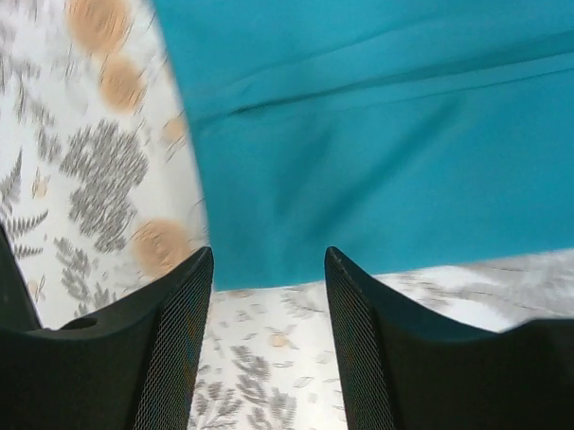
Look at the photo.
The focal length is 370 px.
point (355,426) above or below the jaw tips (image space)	below
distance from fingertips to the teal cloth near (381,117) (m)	0.108
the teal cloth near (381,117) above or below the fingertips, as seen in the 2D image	above
